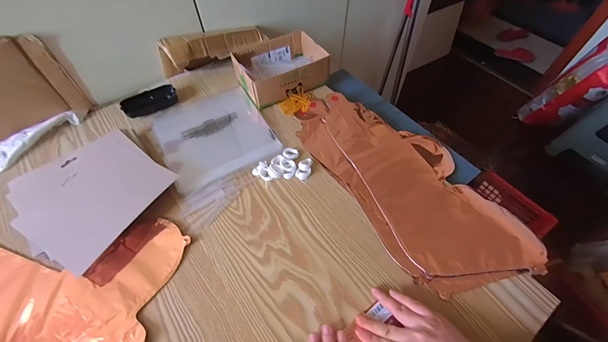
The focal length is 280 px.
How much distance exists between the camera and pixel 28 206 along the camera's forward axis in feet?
1.489

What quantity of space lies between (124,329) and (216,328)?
119 mm

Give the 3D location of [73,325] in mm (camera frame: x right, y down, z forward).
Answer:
(-305, 204, 371)

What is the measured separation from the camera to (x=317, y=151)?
1.759 ft

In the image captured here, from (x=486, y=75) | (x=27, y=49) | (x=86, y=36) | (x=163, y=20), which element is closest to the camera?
(x=27, y=49)

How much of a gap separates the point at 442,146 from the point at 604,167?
58.76 inches

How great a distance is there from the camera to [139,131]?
1.891ft

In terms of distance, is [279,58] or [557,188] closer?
[279,58]

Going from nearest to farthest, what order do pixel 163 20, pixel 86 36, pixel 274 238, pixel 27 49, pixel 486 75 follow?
1. pixel 274 238
2. pixel 27 49
3. pixel 86 36
4. pixel 163 20
5. pixel 486 75

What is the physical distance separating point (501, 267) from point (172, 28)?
82.9cm

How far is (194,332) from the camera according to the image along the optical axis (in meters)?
0.371

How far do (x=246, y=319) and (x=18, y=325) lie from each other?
305 mm

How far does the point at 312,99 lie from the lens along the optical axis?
0.621 m

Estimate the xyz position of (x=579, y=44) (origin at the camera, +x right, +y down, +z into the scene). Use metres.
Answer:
(1.825, -0.834, 1.858)

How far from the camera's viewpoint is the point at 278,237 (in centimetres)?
44.3

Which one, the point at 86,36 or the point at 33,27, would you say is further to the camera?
the point at 86,36

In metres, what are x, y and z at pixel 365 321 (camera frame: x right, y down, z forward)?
(0.080, 0.197, 0.367)

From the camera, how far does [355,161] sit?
1.738 ft

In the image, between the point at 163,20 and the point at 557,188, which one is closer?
the point at 163,20

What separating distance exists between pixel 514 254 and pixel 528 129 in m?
1.643

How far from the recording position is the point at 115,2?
61.3cm

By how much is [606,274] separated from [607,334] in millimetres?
148

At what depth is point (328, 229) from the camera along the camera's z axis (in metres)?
0.451
